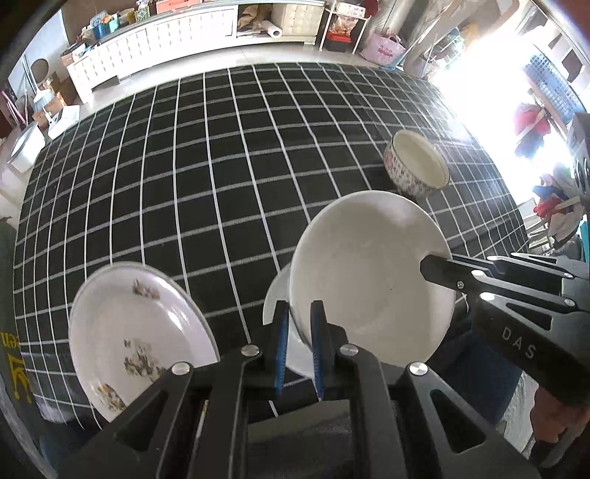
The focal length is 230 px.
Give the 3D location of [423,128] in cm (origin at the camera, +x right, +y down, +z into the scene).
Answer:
(25.4, -24.0, 35.8)

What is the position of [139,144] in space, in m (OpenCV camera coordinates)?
(-0.231, -0.148, 0.244)

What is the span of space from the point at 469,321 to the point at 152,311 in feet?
1.29

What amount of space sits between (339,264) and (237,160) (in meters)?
0.19

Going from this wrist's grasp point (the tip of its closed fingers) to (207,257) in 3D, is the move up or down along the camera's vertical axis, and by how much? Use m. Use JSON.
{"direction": "up", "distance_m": 0.024}

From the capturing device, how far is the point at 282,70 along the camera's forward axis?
33.9cm

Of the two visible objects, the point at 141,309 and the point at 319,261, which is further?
the point at 141,309

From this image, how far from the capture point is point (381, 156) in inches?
11.93

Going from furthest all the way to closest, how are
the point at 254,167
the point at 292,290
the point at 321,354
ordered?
1. the point at 254,167
2. the point at 292,290
3. the point at 321,354

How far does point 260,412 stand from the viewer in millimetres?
180

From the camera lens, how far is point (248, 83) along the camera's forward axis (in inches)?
12.26

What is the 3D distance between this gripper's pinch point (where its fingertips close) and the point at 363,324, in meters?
0.05

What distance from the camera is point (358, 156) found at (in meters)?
0.29

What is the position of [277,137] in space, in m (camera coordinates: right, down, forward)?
(-0.027, -0.147, 0.279)

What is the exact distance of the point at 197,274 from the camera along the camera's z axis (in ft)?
0.70

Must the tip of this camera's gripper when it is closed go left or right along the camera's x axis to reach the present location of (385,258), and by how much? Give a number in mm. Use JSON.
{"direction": "right", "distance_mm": 60}

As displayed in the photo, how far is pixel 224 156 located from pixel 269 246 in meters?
0.13

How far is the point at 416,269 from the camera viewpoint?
0.465ft

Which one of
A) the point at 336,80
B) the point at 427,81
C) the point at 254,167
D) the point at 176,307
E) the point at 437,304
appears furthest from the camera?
the point at 427,81

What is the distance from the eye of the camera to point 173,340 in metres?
0.18

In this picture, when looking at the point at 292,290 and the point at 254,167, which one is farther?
the point at 254,167

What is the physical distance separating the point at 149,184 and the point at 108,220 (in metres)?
0.07

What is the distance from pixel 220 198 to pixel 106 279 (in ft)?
0.50

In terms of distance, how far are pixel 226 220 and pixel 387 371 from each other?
21.2 cm

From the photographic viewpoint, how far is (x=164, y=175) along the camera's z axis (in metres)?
0.24

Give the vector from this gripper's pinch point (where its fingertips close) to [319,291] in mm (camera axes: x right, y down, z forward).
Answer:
(14, -7, 10)
